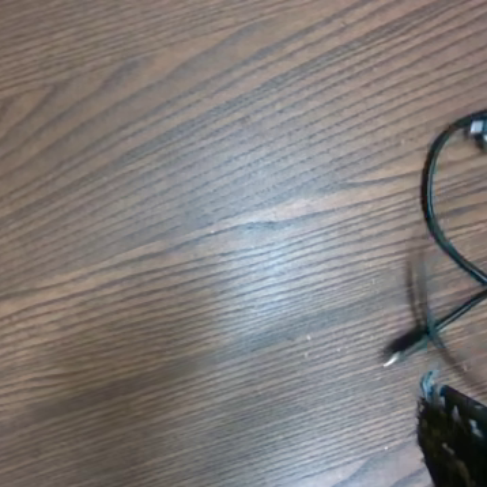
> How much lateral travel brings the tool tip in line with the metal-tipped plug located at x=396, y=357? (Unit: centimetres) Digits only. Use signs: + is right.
11.4
